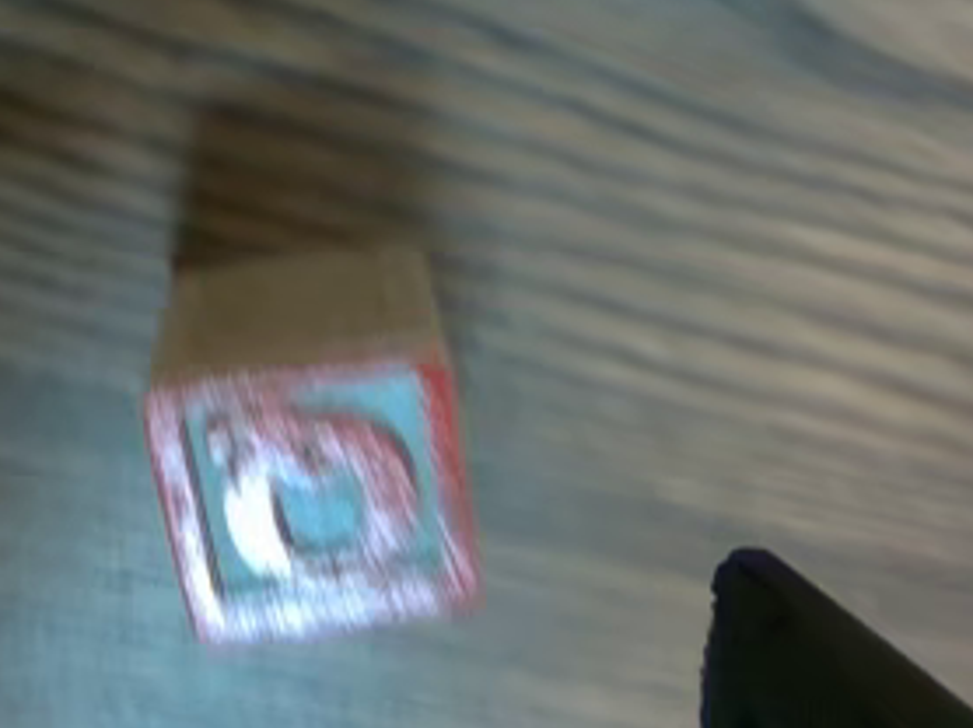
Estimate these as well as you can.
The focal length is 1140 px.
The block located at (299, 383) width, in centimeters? Around 2.8 cm, I'd say.
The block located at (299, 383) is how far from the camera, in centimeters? Its depth is about 10.5 cm.
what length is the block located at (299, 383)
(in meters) My estimate is 0.040 m.
